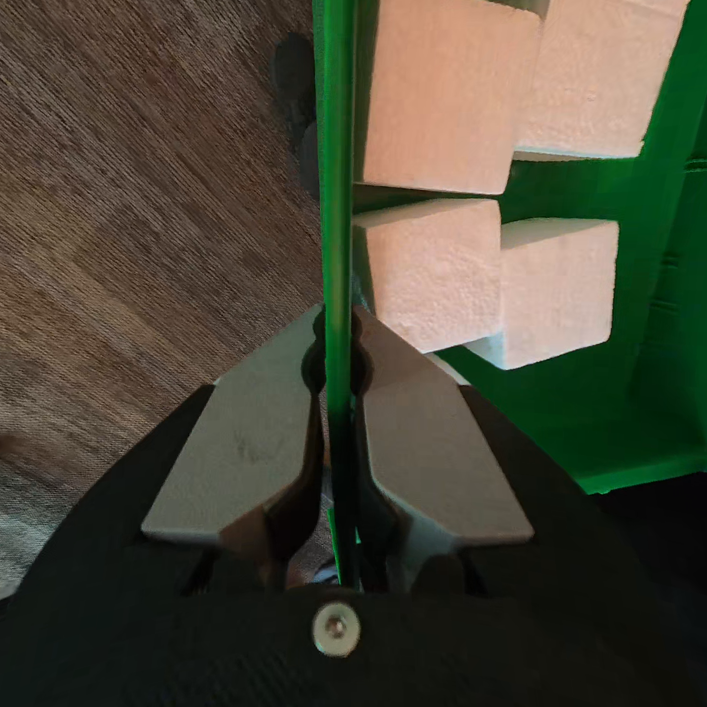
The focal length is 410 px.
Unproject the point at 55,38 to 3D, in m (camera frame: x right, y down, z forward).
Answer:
(-0.513, -0.539, 0.665)

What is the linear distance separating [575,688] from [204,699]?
4.1 centimetres

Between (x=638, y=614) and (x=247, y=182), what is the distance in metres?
0.91

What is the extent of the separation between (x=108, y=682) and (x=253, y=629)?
0.02 metres

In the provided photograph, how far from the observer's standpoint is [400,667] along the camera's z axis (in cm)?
4.8

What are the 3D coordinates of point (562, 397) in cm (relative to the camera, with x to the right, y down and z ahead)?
(11.5, 2.4, 23.0)

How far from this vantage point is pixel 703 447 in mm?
209

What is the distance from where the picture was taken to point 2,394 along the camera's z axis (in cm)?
84.5

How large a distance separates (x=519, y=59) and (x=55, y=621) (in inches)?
6.57

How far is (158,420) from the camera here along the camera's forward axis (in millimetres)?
964

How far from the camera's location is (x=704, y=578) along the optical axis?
9.53 inches

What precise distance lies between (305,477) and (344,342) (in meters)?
0.03

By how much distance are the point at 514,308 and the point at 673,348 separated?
12.0 cm

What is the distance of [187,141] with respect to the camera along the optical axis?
2.536 ft

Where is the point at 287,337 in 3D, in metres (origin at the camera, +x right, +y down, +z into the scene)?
(-0.019, -0.005, 0.112)

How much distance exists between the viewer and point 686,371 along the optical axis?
0.693 feet

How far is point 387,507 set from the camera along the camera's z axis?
2.75 inches

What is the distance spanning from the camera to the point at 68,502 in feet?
3.21
